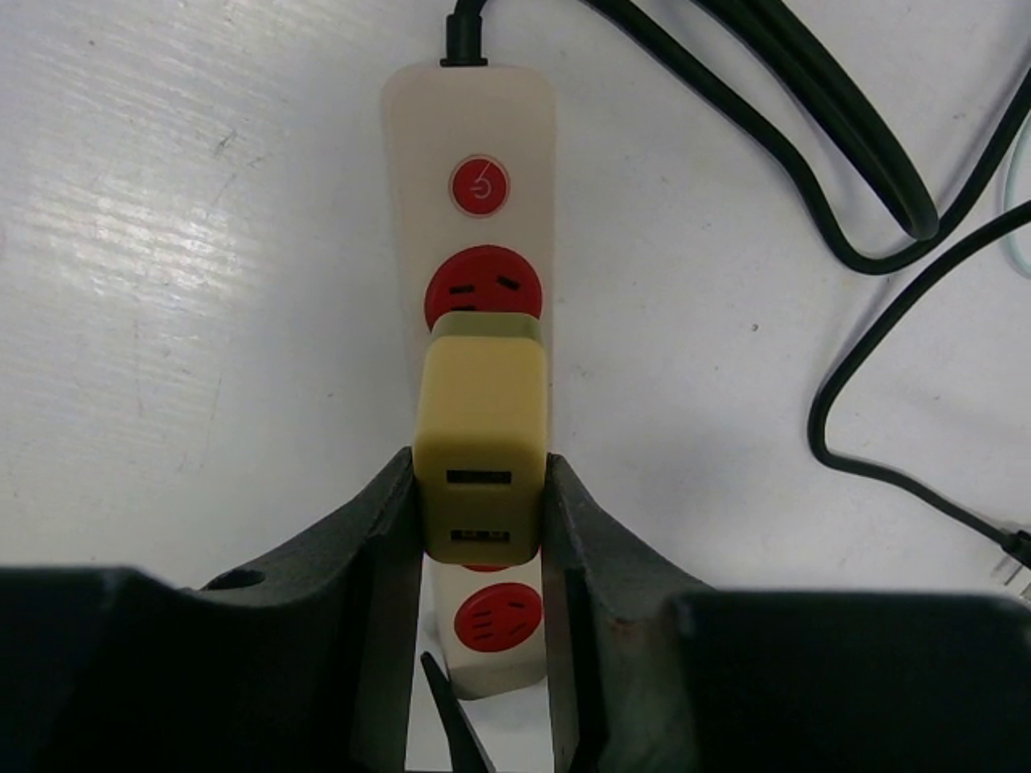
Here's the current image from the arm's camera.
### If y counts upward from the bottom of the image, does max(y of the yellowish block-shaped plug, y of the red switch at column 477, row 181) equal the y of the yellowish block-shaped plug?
no

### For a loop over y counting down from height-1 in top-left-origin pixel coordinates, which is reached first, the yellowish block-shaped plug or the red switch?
the yellowish block-shaped plug

